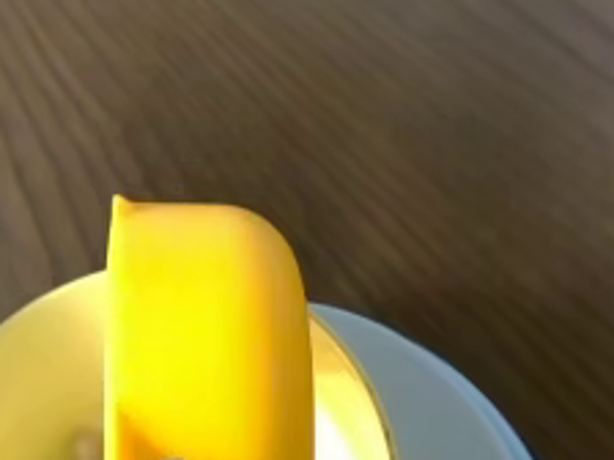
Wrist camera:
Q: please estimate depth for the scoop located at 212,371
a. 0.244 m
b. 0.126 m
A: b
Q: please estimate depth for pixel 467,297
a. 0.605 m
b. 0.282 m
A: b
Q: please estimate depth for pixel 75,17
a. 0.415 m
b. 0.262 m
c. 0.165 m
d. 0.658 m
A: a
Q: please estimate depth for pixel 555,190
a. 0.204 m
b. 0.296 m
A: b
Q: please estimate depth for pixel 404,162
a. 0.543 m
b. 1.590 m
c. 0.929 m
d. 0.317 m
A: d
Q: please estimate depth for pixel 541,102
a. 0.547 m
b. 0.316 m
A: b
